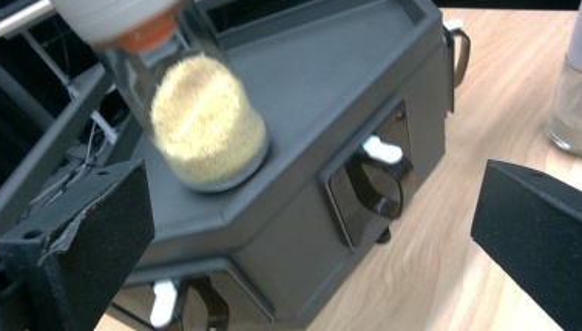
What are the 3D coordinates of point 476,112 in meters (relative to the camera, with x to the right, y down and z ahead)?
(0.183, -0.053, 0.335)

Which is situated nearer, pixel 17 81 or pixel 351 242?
pixel 351 242

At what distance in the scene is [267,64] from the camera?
29.5 centimetres

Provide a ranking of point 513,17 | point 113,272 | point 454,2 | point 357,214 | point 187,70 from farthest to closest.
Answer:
point 454,2, point 513,17, point 357,214, point 187,70, point 113,272

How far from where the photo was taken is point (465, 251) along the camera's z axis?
244 millimetres

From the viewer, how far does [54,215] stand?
0.062 metres

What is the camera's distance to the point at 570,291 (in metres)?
0.068

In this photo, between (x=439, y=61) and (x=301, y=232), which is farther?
(x=439, y=61)

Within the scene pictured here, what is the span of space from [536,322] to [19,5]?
186.2 cm

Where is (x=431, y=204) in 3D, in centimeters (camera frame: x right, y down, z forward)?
(11.6, 3.3, 27.7)

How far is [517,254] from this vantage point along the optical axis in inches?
3.10

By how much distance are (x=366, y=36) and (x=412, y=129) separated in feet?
0.287

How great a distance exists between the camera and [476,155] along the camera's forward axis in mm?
299

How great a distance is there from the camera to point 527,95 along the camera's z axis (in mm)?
331

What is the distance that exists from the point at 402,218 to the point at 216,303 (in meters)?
0.166

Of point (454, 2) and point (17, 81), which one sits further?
point (17, 81)

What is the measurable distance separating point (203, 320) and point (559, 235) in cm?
16.5

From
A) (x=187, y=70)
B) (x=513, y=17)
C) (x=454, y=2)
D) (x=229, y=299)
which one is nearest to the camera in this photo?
(x=187, y=70)

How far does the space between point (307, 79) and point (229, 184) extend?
0.369 ft

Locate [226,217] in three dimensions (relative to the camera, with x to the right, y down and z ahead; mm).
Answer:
(-30, 24, 154)

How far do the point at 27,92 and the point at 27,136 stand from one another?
0.834 feet

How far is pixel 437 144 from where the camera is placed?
0.285m

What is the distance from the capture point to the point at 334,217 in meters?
0.206
